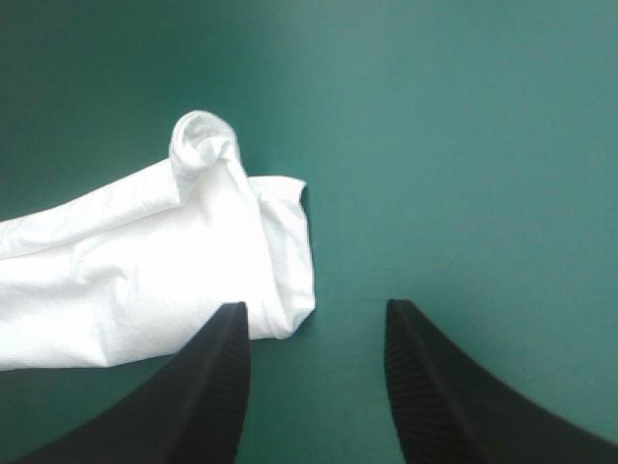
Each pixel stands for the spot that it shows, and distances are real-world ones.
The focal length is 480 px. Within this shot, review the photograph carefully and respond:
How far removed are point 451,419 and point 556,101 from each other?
0.972 ft

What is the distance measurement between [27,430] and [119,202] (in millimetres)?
177

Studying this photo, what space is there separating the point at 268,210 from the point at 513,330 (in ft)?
0.57

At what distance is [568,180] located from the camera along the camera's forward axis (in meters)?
0.30

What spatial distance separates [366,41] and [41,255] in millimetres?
296

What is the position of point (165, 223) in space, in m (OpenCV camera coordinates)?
(-0.107, -0.007, 0.360)

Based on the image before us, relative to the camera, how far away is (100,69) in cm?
41.0

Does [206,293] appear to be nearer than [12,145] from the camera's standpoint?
Yes

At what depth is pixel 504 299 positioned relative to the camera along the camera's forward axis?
0.965ft

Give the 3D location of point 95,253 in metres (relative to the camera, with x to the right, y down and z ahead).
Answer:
(-0.158, 0.016, 0.361)

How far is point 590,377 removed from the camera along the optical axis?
0.903ft

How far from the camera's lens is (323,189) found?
33.8 centimetres

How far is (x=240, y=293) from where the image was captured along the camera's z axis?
0.32m

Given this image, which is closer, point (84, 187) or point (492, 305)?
point (492, 305)

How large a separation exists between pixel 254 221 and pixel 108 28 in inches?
9.33

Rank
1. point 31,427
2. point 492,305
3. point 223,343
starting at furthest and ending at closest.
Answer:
point 31,427, point 492,305, point 223,343

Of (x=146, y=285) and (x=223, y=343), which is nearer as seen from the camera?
(x=223, y=343)

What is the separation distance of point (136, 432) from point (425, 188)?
27.6 cm

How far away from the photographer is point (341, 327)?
1.035ft

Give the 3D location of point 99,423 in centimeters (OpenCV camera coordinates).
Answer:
(-3.0, 2.8, 7.2)

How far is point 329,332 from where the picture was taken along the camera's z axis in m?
0.32

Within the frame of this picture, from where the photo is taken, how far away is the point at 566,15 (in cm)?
32.1

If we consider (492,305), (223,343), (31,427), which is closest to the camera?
(223,343)
